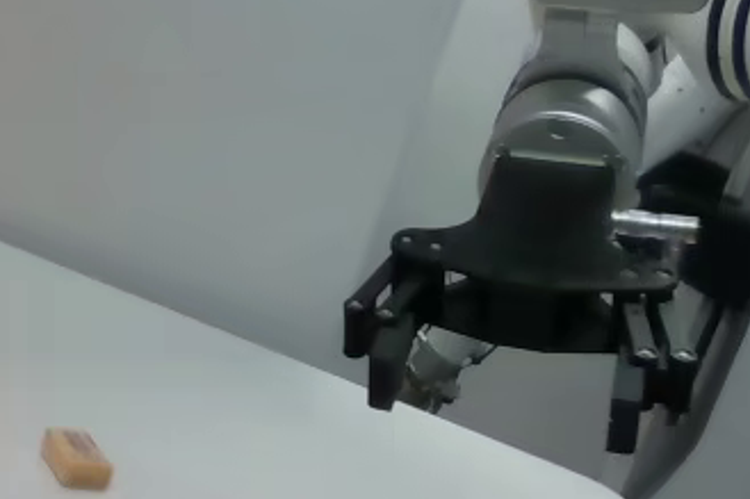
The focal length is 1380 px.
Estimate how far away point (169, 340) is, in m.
0.846
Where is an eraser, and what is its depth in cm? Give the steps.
Position in the image: (76, 461)
Endpoints: (41, 455), (109, 462)
Size in pixels = √((109 − 41)² + (462 − 455)²) = 68 px
Actual size ≈ 3.1 cm
Depth = focal length × actual size ÷ size in pixels = 1380 × 3.1 ÷ 68 = 62.9 cm
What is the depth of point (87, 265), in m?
0.970
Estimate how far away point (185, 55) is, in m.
0.936
